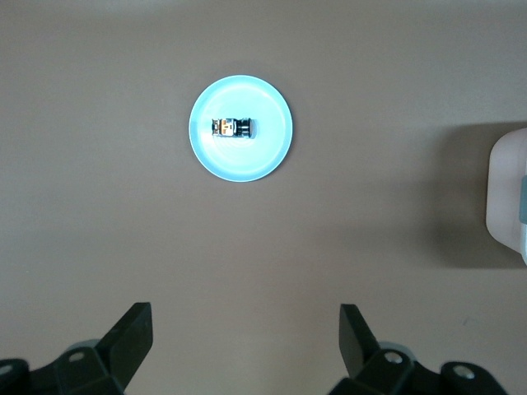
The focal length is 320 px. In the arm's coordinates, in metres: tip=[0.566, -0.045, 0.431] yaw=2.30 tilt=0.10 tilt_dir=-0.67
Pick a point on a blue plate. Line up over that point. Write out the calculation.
Blue plate: at (239, 160)
Going straight down, the gripper lands at: (283, 209)
Error right in the image ≈ -0.078 m
Error up in the image ≈ 0.093 m
Image right, in the arm's axes = (cos(yaw), sin(yaw)) = (cos(2.30), sin(2.30)) = (-0.666, 0.746)
Image up, in the arm's axes = (-sin(yaw), cos(yaw)) = (-0.746, -0.666)
Move = error right * image right + error up * image up = -0.078 * (-0.666, 0.746) + 0.093 * (-0.746, -0.666) = (-0.017, -0.120) m
Target = tip + move = (0.566, -0.045) + (-0.017, -0.120) = (0.549, -0.165) m
Length of the move = sqrt((-0.017)^2 + (-0.120)^2) = 0.121 m
Lined up to begin with (within 0.02 m)? 0.121 >= 0.02, so no
